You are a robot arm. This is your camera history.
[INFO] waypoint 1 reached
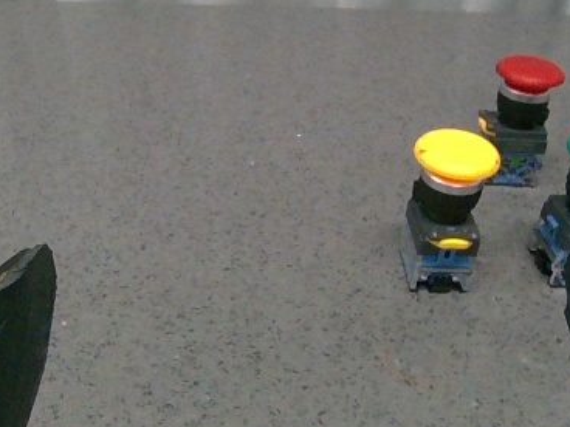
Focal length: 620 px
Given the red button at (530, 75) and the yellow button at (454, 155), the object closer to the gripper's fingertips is the yellow button.
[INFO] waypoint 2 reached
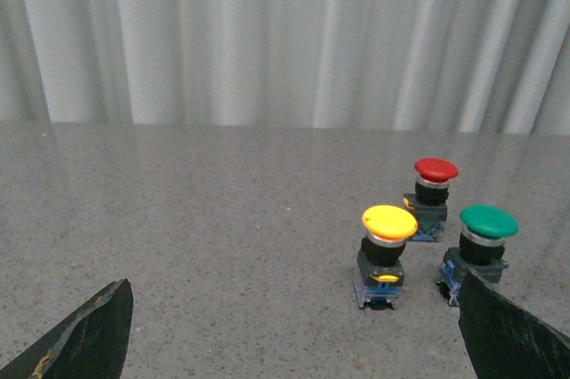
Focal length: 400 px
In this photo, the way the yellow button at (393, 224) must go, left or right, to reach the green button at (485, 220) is right.
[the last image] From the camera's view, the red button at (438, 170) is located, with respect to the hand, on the right.
